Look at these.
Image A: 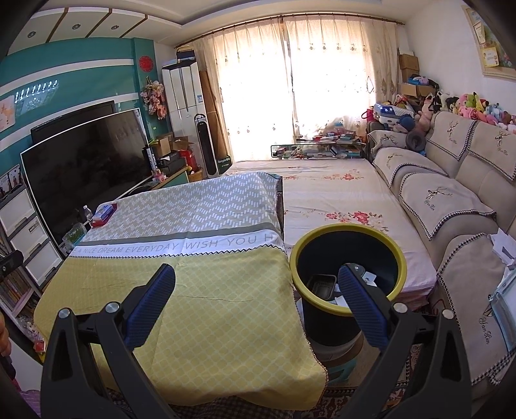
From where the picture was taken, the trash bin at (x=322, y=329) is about 1.2 ft away.
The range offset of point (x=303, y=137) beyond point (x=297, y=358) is 8.4 ft.
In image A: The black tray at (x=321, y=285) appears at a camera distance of 1.4 ft.
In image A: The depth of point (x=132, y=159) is 6.0 ft.
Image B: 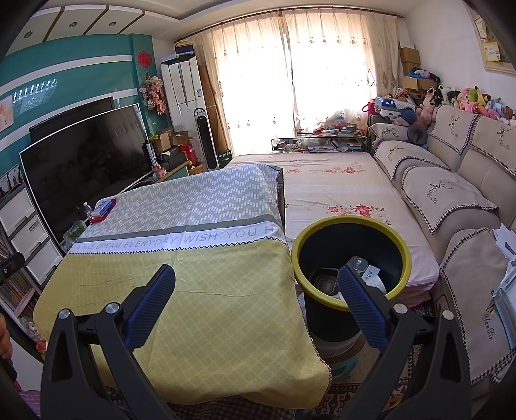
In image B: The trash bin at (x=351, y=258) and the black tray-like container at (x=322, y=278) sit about 0.3 ft from each other.
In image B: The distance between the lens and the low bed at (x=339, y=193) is 4.7 ft.
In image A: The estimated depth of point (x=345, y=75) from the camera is 6.8 ft.
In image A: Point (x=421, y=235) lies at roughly 2.9 ft from the camera.
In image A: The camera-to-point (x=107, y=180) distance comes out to 5.0 ft.
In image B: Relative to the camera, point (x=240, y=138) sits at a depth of 9.7 ft.
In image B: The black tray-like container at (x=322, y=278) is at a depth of 1.4 ft.
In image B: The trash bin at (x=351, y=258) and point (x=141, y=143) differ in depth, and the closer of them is the trash bin at (x=351, y=258).
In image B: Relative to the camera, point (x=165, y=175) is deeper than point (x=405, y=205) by 2.7 ft.
